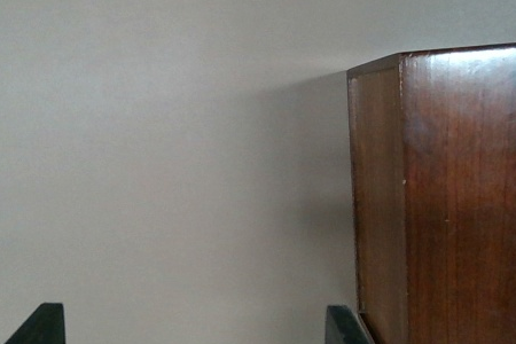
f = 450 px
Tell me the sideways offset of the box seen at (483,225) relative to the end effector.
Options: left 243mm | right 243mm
right 243mm
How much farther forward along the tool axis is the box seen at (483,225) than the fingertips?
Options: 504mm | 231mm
231mm
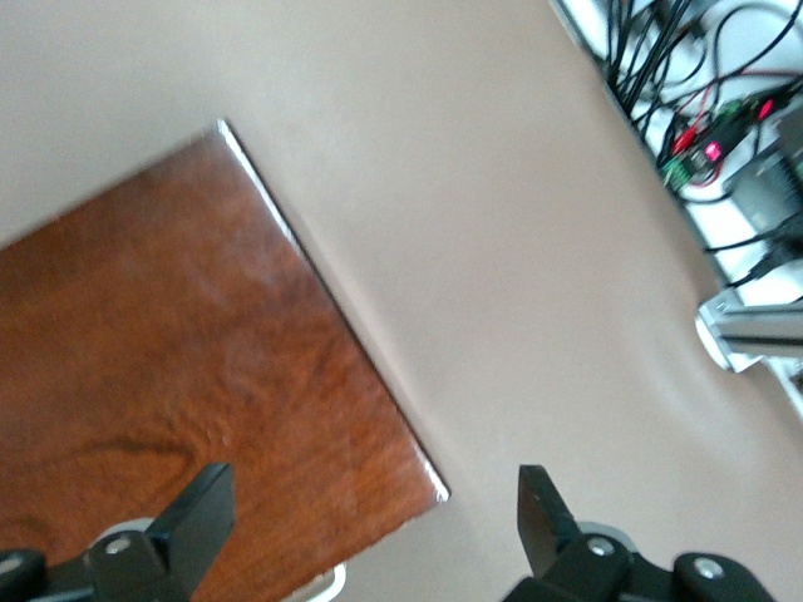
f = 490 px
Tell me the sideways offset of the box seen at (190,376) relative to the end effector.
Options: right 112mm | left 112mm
left 112mm
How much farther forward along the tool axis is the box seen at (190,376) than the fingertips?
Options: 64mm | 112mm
112mm
